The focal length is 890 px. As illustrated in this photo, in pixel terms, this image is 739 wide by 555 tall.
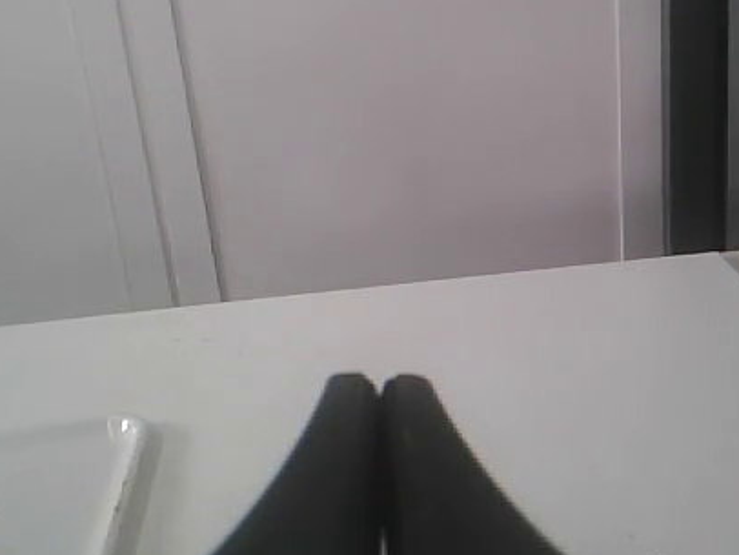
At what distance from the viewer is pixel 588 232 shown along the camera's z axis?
841 mm

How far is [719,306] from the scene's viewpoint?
2.155 feet

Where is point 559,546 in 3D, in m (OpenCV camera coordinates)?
(0.089, 0.125, 0.434)

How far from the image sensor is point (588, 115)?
0.801 m

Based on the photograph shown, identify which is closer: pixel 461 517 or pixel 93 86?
pixel 461 517

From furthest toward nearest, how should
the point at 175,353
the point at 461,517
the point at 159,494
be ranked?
the point at 175,353 → the point at 159,494 → the point at 461,517

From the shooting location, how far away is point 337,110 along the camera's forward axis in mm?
800

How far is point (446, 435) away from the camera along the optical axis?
0.107m

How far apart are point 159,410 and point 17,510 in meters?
0.109

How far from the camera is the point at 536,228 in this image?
84.1 centimetres

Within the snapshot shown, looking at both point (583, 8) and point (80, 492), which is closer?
point (80, 492)

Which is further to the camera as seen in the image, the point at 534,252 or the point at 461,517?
the point at 534,252

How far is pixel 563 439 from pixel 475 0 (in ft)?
1.362

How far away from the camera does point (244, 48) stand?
2.561 ft

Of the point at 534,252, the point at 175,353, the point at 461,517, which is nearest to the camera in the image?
the point at 461,517

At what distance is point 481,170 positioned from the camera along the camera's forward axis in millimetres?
820

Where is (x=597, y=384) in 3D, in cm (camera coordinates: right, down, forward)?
(14.2, 6.6, 56.9)

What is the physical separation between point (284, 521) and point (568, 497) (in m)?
0.413

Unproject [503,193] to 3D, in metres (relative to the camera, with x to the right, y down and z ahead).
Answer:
(0.124, -0.078, 0.829)

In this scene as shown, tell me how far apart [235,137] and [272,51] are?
0.281 feet

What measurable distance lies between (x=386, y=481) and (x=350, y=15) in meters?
0.717

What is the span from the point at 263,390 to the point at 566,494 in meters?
0.213

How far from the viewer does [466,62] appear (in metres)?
0.784
